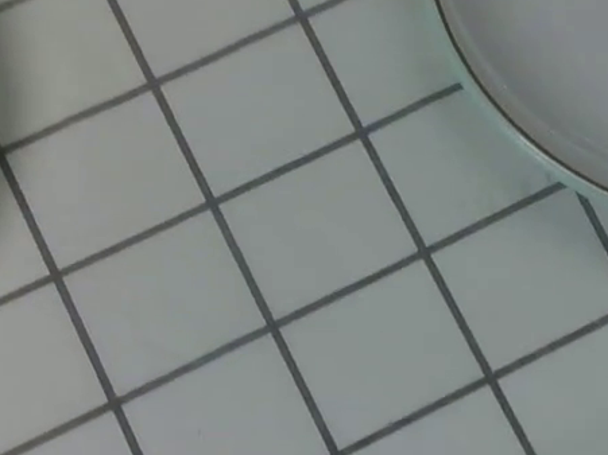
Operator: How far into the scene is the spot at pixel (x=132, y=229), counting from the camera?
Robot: Approximately 34 cm.
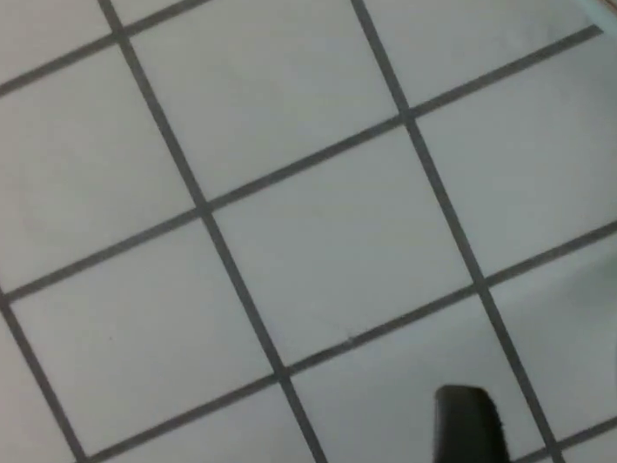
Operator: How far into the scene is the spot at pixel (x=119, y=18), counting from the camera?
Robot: Approximately 16 cm.
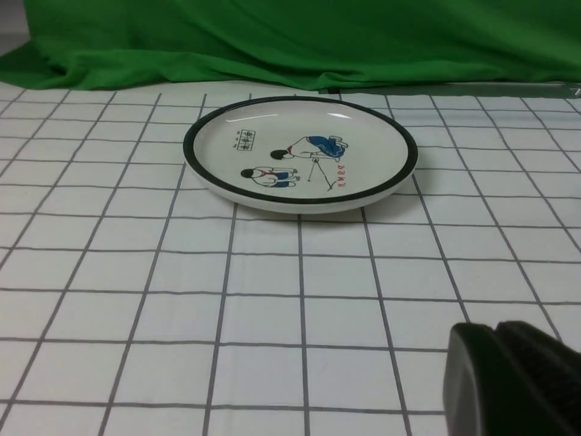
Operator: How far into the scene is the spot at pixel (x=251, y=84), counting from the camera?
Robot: Approximately 61 cm.
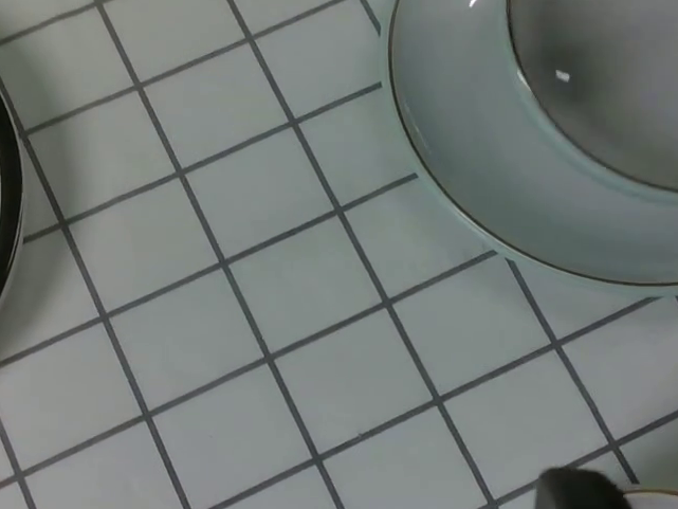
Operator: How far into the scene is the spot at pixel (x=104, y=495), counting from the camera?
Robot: Approximately 32 cm.
